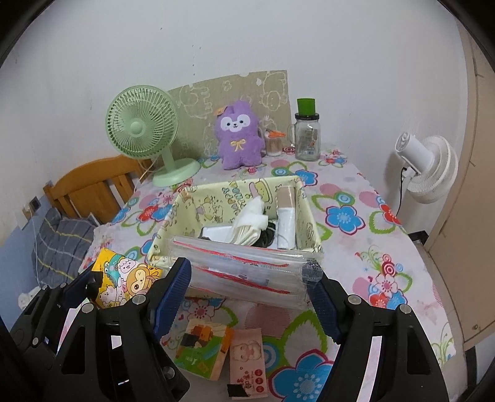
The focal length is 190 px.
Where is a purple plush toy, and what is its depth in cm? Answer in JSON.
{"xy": [237, 135], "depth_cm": 51.6}
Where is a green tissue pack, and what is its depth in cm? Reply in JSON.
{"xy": [201, 349], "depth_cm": 16.6}
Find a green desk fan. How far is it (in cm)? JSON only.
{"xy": [142, 129], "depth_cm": 39.5}
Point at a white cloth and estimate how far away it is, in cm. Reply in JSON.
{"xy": [251, 223], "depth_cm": 23.2}
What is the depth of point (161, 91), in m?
0.37
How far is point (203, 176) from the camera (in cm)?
55.1
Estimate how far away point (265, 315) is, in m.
0.22
